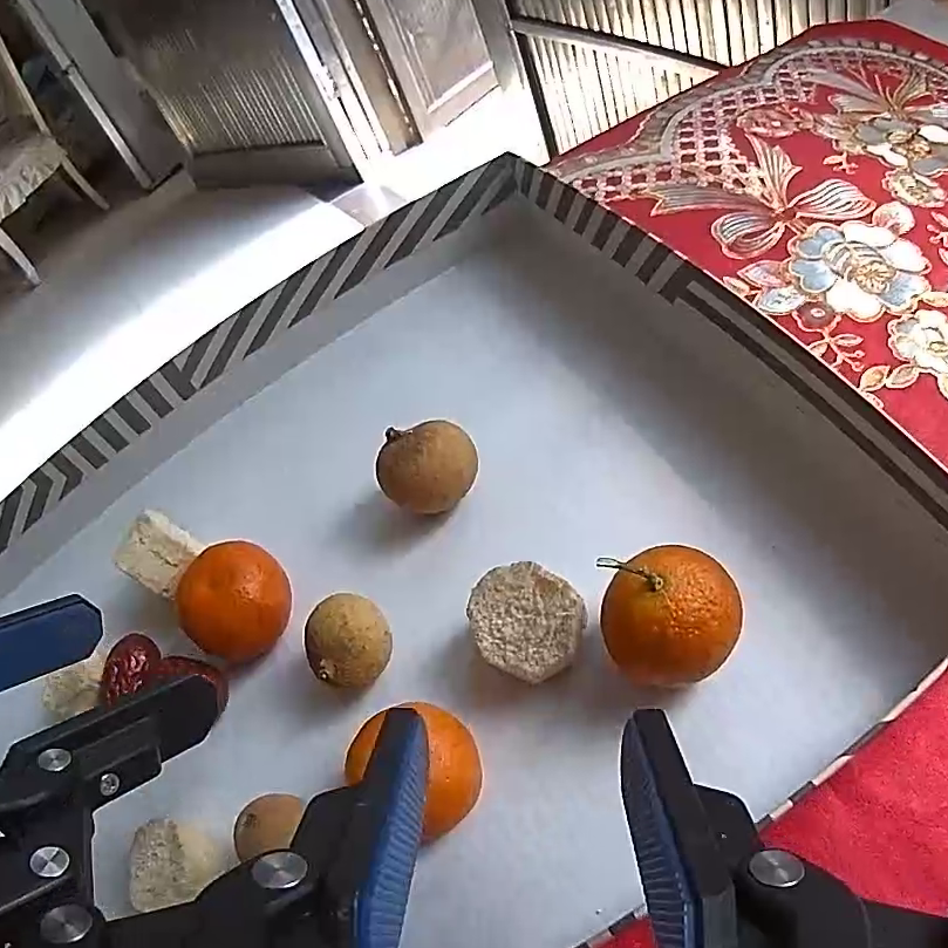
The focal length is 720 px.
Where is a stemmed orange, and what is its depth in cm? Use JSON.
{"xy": [670, 616], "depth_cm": 15.0}
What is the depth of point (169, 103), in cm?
178.5
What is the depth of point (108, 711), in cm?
13.1
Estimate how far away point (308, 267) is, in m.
0.23
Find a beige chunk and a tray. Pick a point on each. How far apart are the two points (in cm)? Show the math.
Beige chunk: at (525, 623), depth ≈ 17.0 cm
Tray: at (741, 315), depth ≈ 18.2 cm
Difference in the image plane ≈ 10.0 cm
Depth difference = 18.2 − 17.0 = 1.2 cm
Distance = √(difference in the image plane² + depth difference²) = √(10.0² + 1.2²) = 10.1 cm
